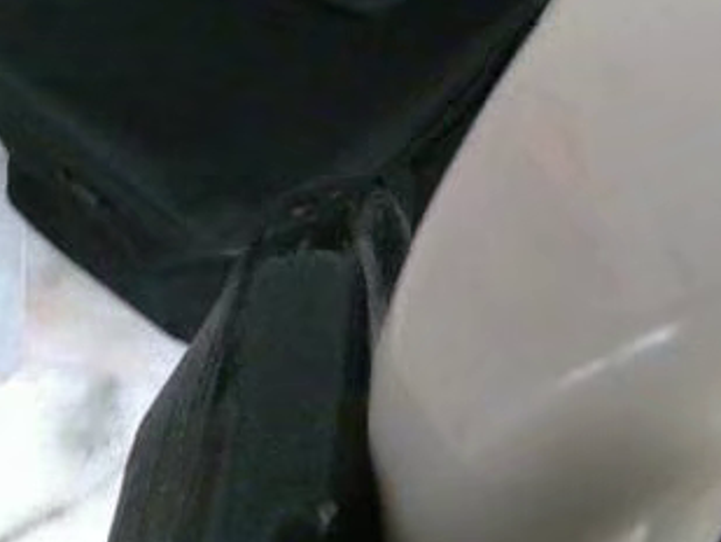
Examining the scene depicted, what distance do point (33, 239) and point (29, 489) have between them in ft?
0.81

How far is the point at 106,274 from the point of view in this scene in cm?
85.0

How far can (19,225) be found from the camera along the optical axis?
0.92m

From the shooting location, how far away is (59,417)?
82.8 cm

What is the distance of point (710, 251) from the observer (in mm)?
69

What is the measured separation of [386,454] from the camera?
0.06m

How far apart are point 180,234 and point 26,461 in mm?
294

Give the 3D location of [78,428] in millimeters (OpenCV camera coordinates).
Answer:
(-243, 135, 825)

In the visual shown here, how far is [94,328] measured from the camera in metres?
0.87

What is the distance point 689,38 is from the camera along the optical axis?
0.225 ft

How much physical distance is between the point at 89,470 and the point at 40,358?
0.12 metres

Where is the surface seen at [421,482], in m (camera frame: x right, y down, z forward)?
(0.004, 0.013, 0.062)

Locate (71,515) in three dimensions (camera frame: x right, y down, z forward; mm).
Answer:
(-237, 199, 789)

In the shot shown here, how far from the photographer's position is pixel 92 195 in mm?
705

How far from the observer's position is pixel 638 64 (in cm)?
7.1
